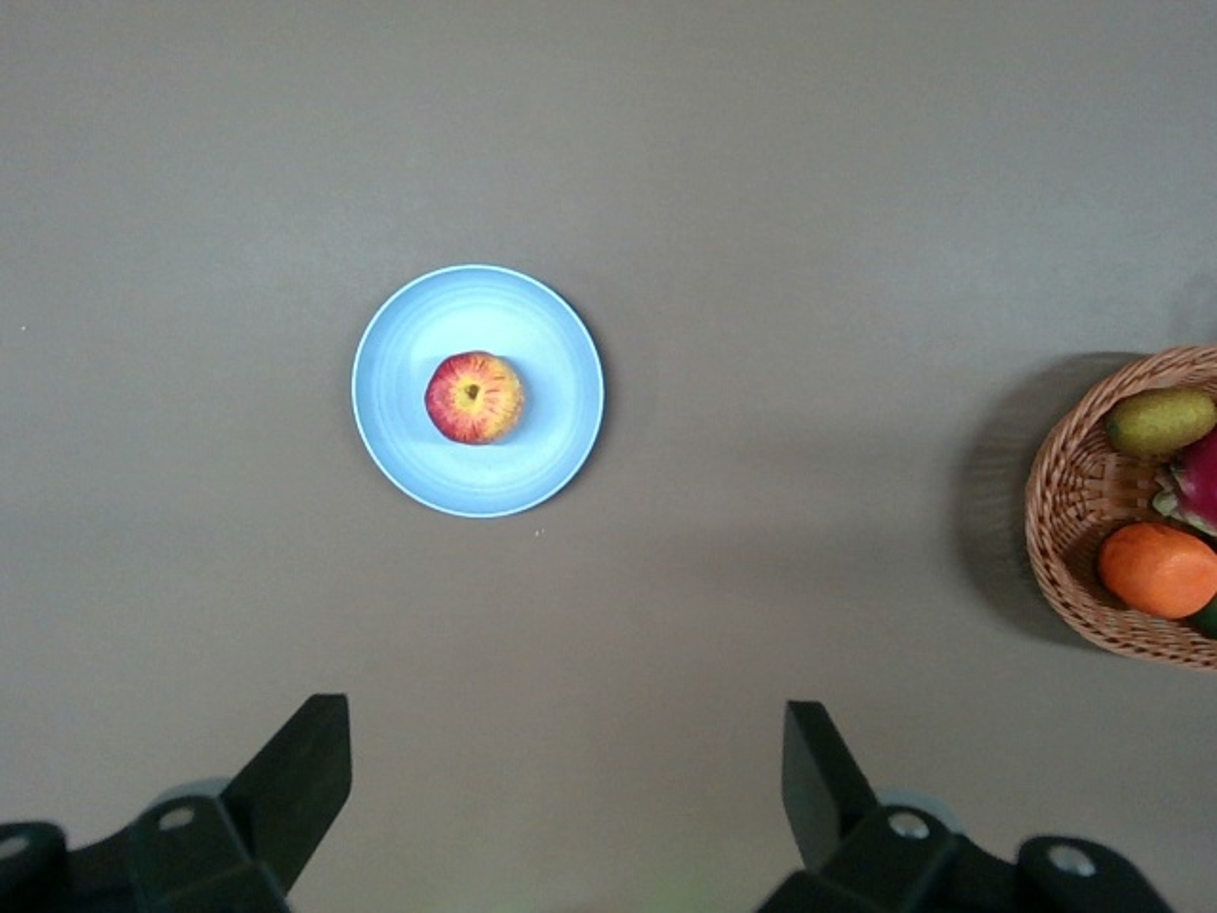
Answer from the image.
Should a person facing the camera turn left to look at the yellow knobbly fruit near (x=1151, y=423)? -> Yes
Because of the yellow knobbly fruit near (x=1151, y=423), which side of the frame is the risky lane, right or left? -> Right
